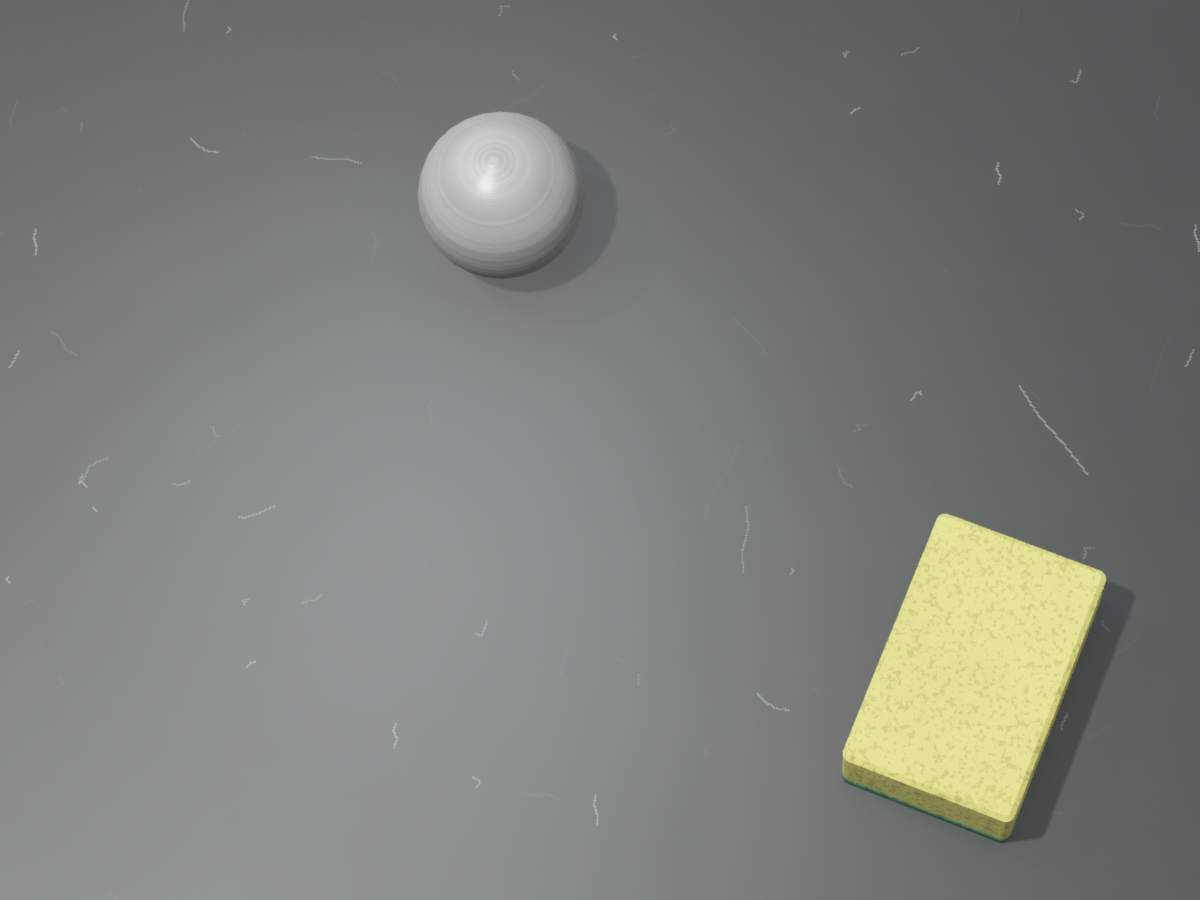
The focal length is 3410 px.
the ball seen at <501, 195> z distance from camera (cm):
133
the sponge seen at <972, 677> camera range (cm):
128
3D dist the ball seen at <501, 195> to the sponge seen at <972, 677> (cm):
26
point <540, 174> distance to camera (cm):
134
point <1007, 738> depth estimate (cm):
127
